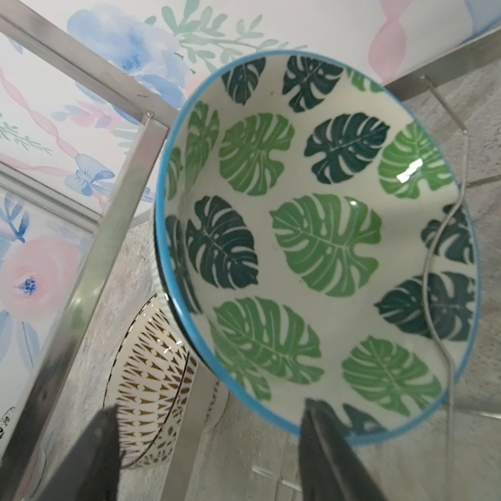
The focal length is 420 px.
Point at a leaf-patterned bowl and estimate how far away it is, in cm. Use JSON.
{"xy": [307, 187], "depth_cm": 19.2}
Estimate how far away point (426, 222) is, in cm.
16.8
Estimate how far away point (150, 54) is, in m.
0.406
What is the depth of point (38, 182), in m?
0.745
